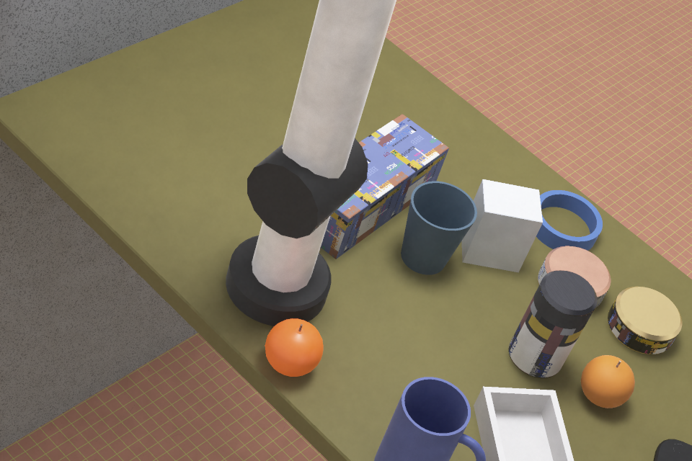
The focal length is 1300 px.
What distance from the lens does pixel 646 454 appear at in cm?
146.8

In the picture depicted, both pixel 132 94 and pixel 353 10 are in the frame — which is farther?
pixel 132 94

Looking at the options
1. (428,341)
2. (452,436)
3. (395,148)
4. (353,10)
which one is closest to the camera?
(353,10)

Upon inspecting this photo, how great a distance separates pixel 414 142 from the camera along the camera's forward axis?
5.365ft

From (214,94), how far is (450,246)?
1.313 ft

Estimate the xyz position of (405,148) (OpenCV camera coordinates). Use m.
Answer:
(0.074, -0.102, 1.623)

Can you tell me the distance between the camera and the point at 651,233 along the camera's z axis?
9.844 ft

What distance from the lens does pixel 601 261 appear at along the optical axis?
161.8cm

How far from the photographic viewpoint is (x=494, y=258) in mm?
1605

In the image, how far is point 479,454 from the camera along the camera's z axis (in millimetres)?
1299

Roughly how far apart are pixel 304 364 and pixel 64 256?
0.700 meters

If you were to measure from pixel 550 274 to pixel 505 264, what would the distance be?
159 millimetres

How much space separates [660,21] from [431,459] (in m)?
2.586

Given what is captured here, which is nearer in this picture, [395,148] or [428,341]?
[428,341]

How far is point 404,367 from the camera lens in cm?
147.4

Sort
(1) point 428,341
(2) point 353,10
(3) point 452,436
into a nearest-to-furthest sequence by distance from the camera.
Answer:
(2) point 353,10
(3) point 452,436
(1) point 428,341

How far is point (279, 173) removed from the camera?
4.369ft

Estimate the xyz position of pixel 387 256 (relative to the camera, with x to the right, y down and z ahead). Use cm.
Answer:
(5.1, 3.1, 159.0)

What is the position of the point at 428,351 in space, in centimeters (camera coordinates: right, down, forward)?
(9.5, 13.9, 149.9)

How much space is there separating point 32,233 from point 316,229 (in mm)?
630

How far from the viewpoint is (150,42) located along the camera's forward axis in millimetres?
1766

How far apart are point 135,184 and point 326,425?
0.396m

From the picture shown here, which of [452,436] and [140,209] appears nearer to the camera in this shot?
[452,436]
